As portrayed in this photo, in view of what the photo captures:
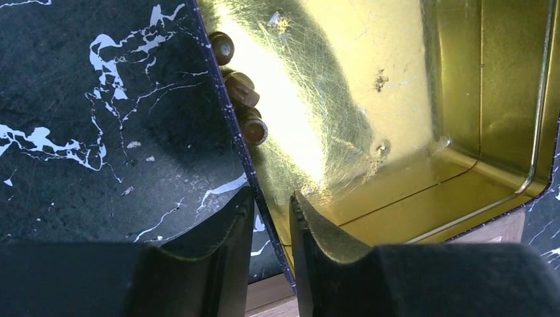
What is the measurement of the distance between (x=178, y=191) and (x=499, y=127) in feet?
0.676

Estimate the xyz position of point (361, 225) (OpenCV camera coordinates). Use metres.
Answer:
(0.060, 0.044, 0.197)

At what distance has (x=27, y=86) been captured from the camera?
13.5 cm

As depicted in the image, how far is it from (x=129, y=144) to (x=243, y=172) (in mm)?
66

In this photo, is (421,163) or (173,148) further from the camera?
(421,163)

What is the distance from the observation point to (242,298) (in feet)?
0.324

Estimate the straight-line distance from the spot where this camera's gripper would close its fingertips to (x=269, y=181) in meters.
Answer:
0.032

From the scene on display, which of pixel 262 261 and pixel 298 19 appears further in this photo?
pixel 262 261

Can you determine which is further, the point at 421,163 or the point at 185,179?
the point at 421,163

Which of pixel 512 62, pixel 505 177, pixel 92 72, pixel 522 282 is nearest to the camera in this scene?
pixel 522 282

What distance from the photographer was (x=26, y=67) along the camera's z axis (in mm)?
132

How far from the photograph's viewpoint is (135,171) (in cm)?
16.1

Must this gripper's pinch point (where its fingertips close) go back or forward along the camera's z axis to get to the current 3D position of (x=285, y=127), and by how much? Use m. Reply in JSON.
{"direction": "forward", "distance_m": 0.022}

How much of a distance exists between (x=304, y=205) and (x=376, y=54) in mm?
108

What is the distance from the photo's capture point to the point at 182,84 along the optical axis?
0.498ft

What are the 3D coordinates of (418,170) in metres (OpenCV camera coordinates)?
(0.103, 0.006, 0.205)

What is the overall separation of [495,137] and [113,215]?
0.245 meters

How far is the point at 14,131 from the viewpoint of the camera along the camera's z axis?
14.0cm

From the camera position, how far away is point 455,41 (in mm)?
176

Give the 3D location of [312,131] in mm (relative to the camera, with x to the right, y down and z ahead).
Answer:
(23, -18, 177)

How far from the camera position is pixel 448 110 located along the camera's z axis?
19.5 centimetres

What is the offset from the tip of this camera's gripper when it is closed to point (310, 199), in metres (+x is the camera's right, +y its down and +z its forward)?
(0.027, 0.008, 0.044)

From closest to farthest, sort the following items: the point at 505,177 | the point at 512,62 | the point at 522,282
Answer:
the point at 522,282 → the point at 512,62 → the point at 505,177

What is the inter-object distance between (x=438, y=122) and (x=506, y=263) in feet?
0.628

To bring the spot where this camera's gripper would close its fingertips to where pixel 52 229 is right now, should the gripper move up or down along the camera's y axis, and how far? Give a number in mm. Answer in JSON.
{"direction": "down", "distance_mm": 21}

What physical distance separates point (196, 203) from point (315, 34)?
0.397ft

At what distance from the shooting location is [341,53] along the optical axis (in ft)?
0.536
